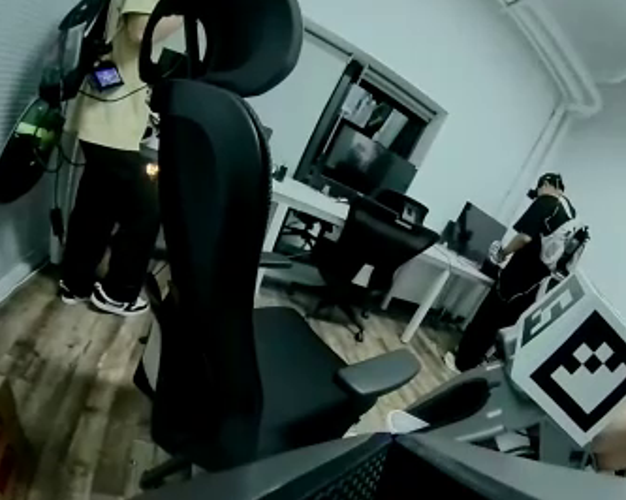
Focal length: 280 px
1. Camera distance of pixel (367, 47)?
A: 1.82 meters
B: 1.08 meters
A
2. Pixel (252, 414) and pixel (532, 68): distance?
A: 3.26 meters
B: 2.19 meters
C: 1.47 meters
A
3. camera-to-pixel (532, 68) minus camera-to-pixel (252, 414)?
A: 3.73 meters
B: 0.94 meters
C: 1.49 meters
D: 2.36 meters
C
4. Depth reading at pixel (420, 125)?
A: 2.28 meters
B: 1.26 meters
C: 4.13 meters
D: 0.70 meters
A
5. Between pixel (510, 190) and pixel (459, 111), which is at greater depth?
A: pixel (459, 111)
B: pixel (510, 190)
B
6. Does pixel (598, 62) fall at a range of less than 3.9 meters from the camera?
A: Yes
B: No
A
